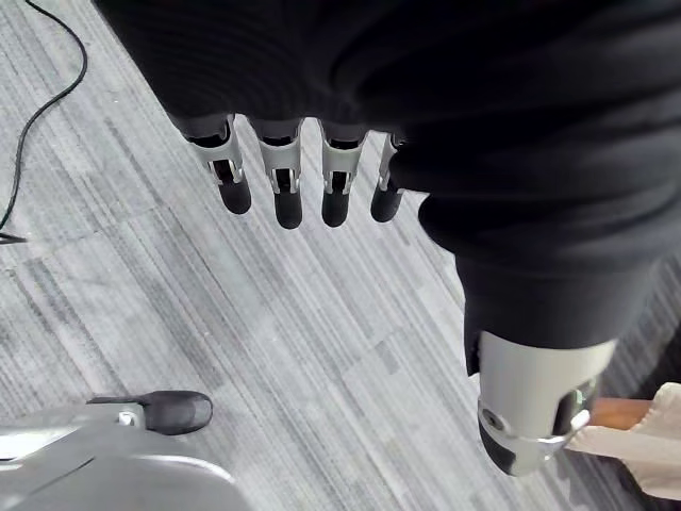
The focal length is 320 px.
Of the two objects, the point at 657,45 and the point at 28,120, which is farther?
the point at 28,120

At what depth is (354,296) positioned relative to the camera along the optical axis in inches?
27.19

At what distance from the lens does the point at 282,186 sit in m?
0.164

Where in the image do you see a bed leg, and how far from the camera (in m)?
(623,413), 0.788 m

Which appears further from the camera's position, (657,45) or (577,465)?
(577,465)

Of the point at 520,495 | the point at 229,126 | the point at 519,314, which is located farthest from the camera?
the point at 520,495

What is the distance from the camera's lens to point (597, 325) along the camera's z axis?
2.47 inches

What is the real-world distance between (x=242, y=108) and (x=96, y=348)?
57.0 cm

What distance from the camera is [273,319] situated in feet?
1.997

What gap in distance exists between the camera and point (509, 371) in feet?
0.254

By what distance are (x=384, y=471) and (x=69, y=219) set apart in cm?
71.2

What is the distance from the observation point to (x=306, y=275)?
2.154 feet

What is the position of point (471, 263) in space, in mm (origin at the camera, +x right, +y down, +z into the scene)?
(26, -1, 69)

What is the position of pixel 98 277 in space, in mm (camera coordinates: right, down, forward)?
(-400, 17, 515)

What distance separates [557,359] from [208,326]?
22.72 inches

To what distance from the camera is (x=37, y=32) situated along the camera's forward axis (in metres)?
0.542

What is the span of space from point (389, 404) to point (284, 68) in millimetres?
691

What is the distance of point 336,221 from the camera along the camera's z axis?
0.196m
